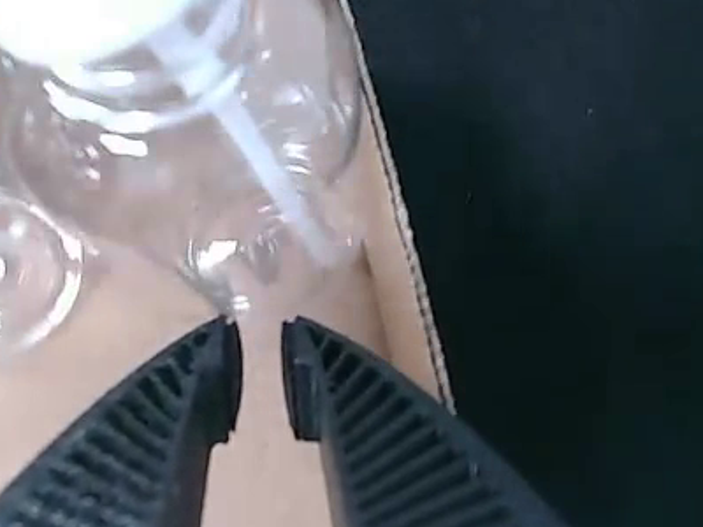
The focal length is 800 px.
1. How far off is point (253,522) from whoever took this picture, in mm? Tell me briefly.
Somewhere near 168 mm.
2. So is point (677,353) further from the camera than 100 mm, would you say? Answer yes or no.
yes
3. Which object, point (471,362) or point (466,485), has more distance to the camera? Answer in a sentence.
Point (471,362) is more distant.
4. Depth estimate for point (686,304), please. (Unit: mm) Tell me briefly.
Depth: 188 mm.
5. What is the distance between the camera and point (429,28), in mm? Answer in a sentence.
The depth is 206 mm.
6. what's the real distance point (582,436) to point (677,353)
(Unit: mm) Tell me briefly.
Looks like 29 mm.
